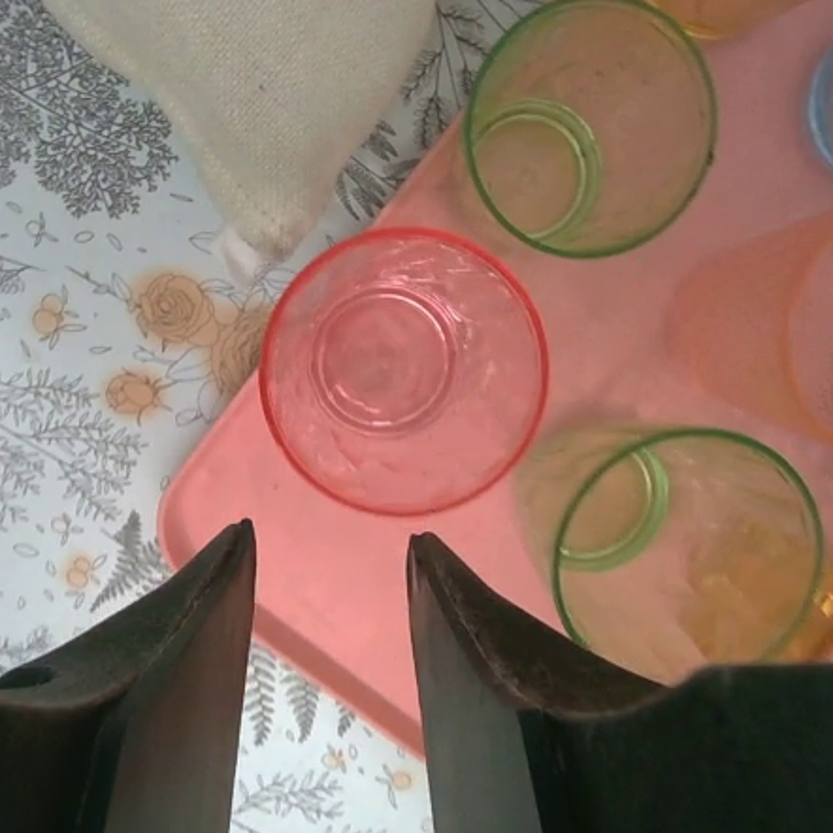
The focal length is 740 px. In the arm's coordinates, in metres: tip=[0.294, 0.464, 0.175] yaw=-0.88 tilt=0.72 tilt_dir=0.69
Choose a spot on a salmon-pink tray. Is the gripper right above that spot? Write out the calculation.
Salmon-pink tray: at (328, 573)
Going straight down, the gripper lands at: (336, 440)
Gap right in the picture ≈ -0.003 m
Gap up in the picture ≈ -0.059 m
Picture right, in the arm's axes = (cos(yaw), sin(yaw)) = (cos(-0.88), sin(-0.88)) = (0.637, -0.771)
Picture up, in the arm's axes = (-sin(yaw), cos(yaw)) = (0.771, 0.637)
Move = gap right × picture right + gap up × picture up = -0.003 × (0.637, -0.771) + (-0.059) × (0.771, 0.637) = (-0.047, -0.035) m
New position = tip + move = (0.294, 0.464) + (-0.047, -0.035) = (0.247, 0.429) m
Distance to move = √((-0.047)² + (-0.035)²) = 0.059 m
Lined up (within 0.02 m)? 0.059 ≥ 0.02, so no
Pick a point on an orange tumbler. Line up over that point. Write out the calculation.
Orange tumbler: at (807, 325)
Going straight down, the gripper lands at: (336, 440)
Gap right in the picture ≈ 0.133 m
Gap up in the picture ≈ 0.045 m
Picture right, in the arm's axes = (cos(yaw), sin(yaw)) = (cos(-0.88), sin(-0.88)) = (0.637, -0.771)
Picture up, in the arm's axes = (-sin(yaw), cos(yaw)) = (0.771, 0.637)
Move = gap right × picture right + gap up × picture up = 0.133 × (0.637, -0.771) + 0.045 × (0.771, 0.637) = (0.119, -0.074) m
New position = tip + move = (0.294, 0.464) + (0.119, -0.074) = (0.413, 0.390) m
Distance to move = √(0.119² + (-0.074)²) = 0.140 m
Lined up to begin with (within 0.02 m)? 0.140 ≥ 0.02, so no
